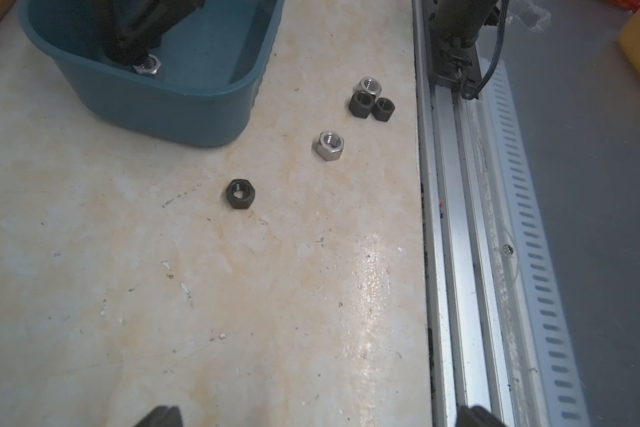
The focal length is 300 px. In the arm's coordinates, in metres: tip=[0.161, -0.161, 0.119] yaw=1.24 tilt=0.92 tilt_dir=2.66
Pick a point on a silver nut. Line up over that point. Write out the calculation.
Silver nut: at (369, 84)
Going straight down, the gripper lands at: (278, 405)
Error right in the picture ≈ 0.087 m
Error up in the picture ≈ 0.292 m
Picture right, in the arm's axes = (cos(yaw), sin(yaw)) = (cos(1.24), sin(1.24)) = (0.325, 0.946)
Picture up, in the arm's axes = (-sin(yaw), cos(yaw)) = (-0.946, 0.325)
Move = error right × picture right + error up × picture up = 0.087 × (0.325, 0.946) + 0.292 × (-0.946, 0.325) = (-0.248, 0.177) m
Target = tip + move = (0.161, -0.161) + (-0.248, 0.177) = (-0.087, 0.016) m
Length of the move = √((-0.248)² + 0.177²) = 0.305 m
Already lined up (within 0.02 m)? 0.305 ≥ 0.02, so no
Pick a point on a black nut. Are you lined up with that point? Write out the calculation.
Black nut: at (239, 191)
Going straight down, the gripper lands at: (278, 405)
Error right in the picture ≈ -0.039 m
Error up in the picture ≈ 0.147 m
Picture right, in the arm's axes = (cos(yaw), sin(yaw)) = (cos(1.24), sin(1.24)) = (0.325, 0.946)
Picture up, in the arm's axes = (-sin(yaw), cos(yaw)) = (-0.946, 0.325)
Move = error right × picture right + error up × picture up = -0.039 × (0.325, 0.946) + 0.147 × (-0.946, 0.325) = (-0.152, 0.011) m
Target = tip + move = (0.161, -0.161) + (-0.152, 0.011) = (0.009, -0.150) m
Length of the move = √((-0.152)² + 0.011²) = 0.152 m
Lined up (within 0.02 m)? 0.152 ≥ 0.02, so no
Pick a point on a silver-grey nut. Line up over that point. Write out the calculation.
Silver-grey nut: at (331, 143)
Going straight down, the gripper lands at: (278, 405)
Error right in the picture ≈ 0.042 m
Error up in the picture ≈ 0.208 m
Picture right, in the arm's axes = (cos(yaw), sin(yaw)) = (cos(1.24), sin(1.24)) = (0.325, 0.946)
Picture up, in the arm's axes = (-sin(yaw), cos(yaw)) = (-0.946, 0.325)
Move = error right × picture right + error up × picture up = 0.042 × (0.325, 0.946) + 0.208 × (-0.946, 0.325) = (-0.183, 0.107) m
Target = tip + move = (0.161, -0.161) + (-0.183, 0.107) = (-0.022, -0.054) m
Length of the move = √((-0.183)² + 0.107²) = 0.212 m
Already lined up (within 0.02 m)? 0.212 ≥ 0.02, so no
